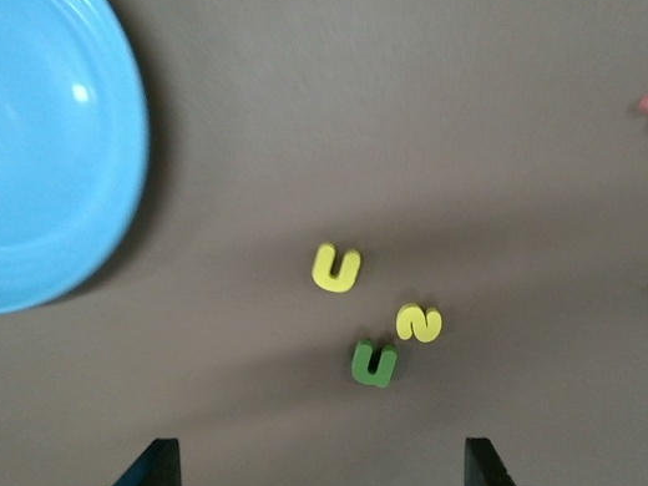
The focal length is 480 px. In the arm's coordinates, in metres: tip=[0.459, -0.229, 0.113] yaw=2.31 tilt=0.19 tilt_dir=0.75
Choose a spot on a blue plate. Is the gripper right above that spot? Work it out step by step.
Blue plate: at (49, 117)
Going straight down, the gripper lands at: (334, 320)
Gap right in the image: about -0.139 m
Gap up in the image: about 0.115 m
Image right, in the arm's axes = (cos(yaw), sin(yaw)) = (cos(2.31), sin(2.31)) = (-0.674, 0.739)
Image up, in the arm's axes = (-sin(yaw), cos(yaw)) = (-0.739, -0.674)
Move = gap right * image right + gap up * image up = -0.139 * (-0.674, 0.739) + 0.115 * (-0.739, -0.674) = (0.009, -0.180) m
New position = tip + move = (0.459, -0.229) + (0.009, -0.180) = (0.468, -0.409) m
Distance to move = sqrt(0.009^2 + (-0.180)^2) = 0.180 m
Lined up (within 0.02 m)? 0.180 >= 0.02, so no
